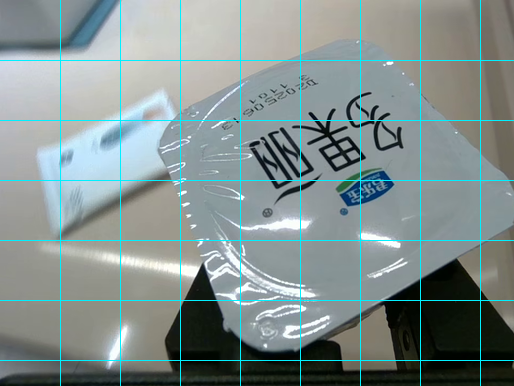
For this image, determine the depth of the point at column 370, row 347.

0.194 m

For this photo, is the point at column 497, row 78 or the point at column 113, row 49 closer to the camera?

The point at column 497, row 78

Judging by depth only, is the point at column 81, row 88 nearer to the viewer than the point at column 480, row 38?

No

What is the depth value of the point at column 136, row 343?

0.223 m

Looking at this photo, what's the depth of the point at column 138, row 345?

0.222 m

